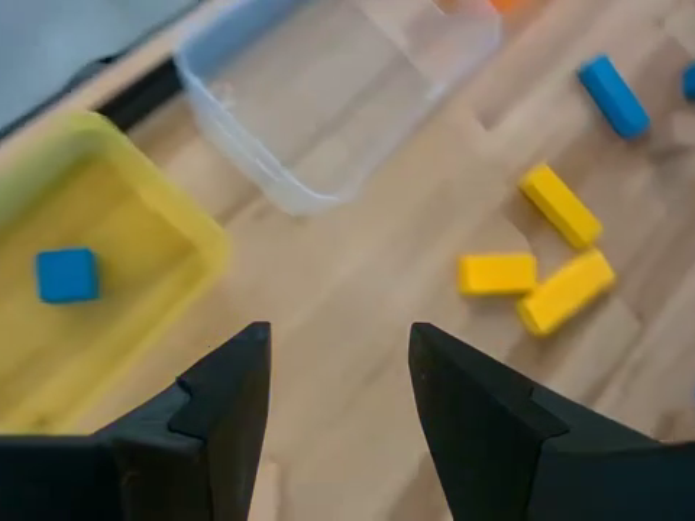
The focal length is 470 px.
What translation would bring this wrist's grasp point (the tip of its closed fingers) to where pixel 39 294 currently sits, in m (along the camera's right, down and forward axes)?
(-0.181, 0.000, 0.149)

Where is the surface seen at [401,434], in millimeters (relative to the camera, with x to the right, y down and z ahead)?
(39, 128, 346)

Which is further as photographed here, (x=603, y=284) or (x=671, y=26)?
(x=671, y=26)

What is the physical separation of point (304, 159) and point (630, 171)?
30.5cm

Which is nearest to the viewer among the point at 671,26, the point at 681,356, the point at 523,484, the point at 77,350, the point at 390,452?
the point at 523,484

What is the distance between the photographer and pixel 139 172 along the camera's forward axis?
11.27 inches

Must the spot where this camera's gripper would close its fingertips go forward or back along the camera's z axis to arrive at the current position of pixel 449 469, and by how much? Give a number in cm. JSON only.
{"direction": "back", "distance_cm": 2.2}

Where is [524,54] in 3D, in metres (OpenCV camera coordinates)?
(0.158, -0.185, 0.436)

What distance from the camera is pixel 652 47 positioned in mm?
485

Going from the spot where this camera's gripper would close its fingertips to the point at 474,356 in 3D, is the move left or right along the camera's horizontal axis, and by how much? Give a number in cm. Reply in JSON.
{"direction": "right", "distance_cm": 2.3}

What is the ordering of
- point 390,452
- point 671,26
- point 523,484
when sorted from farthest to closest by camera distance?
point 671,26
point 390,452
point 523,484

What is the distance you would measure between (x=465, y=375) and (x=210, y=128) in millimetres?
284

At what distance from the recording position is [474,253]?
38.8 cm

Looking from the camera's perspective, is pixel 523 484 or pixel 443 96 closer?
pixel 523 484

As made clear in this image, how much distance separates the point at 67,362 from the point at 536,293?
0.348 meters

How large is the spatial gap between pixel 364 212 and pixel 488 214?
0.108 m

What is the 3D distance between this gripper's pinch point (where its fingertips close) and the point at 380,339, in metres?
0.247

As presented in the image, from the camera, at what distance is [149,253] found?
1.021 ft

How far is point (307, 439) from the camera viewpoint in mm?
325

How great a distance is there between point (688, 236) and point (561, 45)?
0.212m

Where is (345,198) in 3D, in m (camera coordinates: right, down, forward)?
(-0.002, -0.047, 0.361)

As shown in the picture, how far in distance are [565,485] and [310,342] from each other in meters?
0.284

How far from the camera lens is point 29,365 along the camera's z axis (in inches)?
10.95

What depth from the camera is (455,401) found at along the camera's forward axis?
0.279ft

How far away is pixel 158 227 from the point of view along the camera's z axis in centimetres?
31.6

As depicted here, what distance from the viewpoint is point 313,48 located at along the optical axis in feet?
1.222

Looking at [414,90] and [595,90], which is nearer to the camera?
[414,90]
